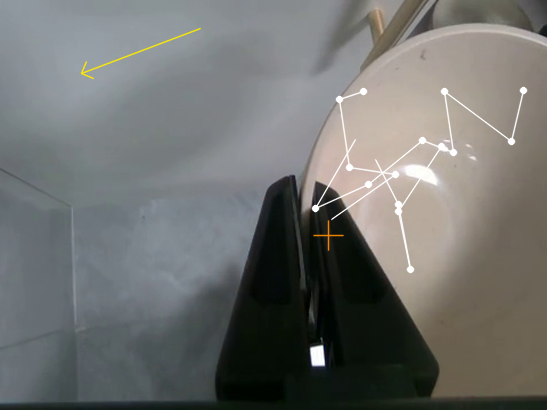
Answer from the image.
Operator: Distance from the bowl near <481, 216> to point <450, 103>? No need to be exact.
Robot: 59 millimeters
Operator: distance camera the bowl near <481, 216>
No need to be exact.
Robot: 173 millimeters
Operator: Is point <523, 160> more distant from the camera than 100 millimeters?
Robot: Yep
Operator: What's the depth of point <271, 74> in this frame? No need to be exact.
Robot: 313 millimeters
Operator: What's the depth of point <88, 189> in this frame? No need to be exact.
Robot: 536 millimeters
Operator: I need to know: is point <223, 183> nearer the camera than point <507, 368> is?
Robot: Nope
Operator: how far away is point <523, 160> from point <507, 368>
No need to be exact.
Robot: 88 millimeters
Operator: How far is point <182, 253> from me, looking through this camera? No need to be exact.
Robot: 740 millimeters
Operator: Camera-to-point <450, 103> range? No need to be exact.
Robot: 149 millimeters
